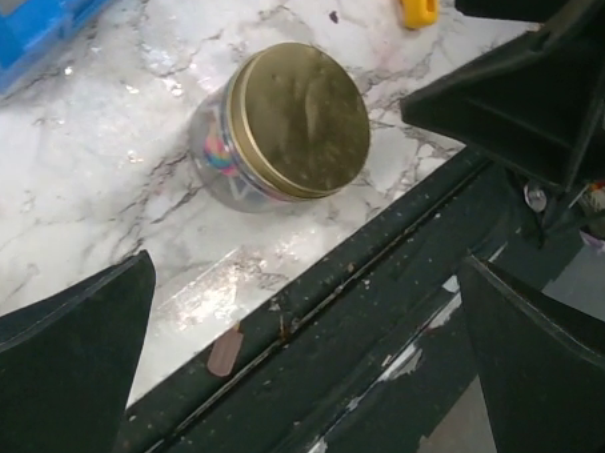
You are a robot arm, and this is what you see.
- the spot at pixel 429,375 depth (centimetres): 38
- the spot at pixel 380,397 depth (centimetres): 36
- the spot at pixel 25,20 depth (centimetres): 22
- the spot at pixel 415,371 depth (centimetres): 38
